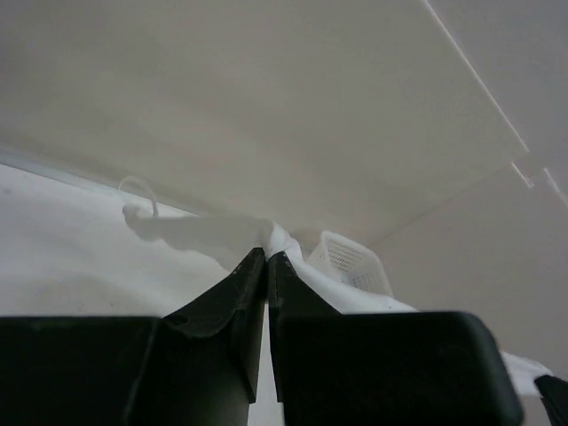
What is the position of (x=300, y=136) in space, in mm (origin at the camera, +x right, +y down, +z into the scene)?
(40, -141, 598)

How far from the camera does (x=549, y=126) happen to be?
69.1cm

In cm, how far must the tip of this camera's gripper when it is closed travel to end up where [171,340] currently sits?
11.7

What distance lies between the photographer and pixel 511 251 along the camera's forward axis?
742 millimetres

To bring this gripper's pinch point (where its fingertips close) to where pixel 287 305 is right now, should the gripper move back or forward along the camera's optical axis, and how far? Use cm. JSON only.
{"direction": "back", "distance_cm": 6.5}

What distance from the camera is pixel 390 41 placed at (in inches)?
18.58

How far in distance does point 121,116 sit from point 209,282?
0.329 meters

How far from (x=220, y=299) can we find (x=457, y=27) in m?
0.558

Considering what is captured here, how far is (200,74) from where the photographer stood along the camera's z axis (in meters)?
0.470

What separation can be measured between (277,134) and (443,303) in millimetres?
577

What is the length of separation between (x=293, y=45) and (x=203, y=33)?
11.6cm

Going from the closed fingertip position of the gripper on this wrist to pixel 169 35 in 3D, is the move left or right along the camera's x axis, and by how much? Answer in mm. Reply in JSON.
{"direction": "left", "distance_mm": 127}

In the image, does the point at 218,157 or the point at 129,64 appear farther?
the point at 218,157

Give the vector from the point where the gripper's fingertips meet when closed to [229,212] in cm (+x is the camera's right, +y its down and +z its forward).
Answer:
(-10.0, -2.8, 60.7)

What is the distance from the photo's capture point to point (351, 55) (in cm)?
48.0

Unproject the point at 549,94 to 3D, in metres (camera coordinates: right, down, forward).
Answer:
(0.491, -0.222, 0.617)

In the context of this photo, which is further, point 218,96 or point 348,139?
point 348,139

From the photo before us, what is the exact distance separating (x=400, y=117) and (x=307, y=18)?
0.256m

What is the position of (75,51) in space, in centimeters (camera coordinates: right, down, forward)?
(-24.6, -20.3, 41.8)

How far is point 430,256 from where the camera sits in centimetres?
87.4

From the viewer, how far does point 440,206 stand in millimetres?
883

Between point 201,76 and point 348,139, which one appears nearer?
point 201,76

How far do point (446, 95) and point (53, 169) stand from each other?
66.0cm

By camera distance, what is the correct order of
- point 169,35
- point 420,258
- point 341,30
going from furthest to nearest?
point 420,258
point 341,30
point 169,35

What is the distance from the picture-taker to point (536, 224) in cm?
71.8

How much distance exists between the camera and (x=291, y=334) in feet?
0.107

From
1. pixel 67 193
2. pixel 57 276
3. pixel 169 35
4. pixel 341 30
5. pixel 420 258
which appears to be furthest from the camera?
pixel 420 258
